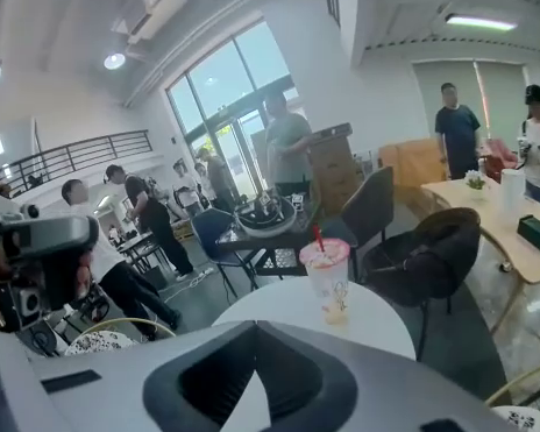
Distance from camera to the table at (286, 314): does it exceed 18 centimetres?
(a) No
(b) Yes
(b) Yes
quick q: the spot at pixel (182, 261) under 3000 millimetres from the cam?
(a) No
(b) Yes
(b) Yes
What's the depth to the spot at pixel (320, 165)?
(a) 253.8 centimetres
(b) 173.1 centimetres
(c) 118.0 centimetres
(a) 253.8 centimetres
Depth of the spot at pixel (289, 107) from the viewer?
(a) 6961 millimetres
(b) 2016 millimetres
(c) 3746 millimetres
(c) 3746 millimetres
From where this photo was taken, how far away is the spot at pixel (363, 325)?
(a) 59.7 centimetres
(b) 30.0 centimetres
(b) 30.0 centimetres
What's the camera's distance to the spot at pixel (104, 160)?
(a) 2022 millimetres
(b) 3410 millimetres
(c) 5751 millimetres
(b) 3410 millimetres
